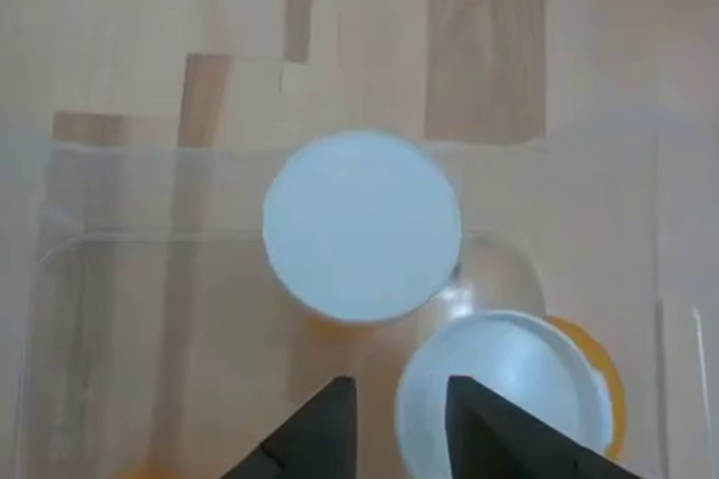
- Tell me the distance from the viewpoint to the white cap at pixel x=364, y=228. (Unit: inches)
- 5.0in.
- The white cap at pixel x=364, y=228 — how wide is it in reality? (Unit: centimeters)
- 4.4cm.
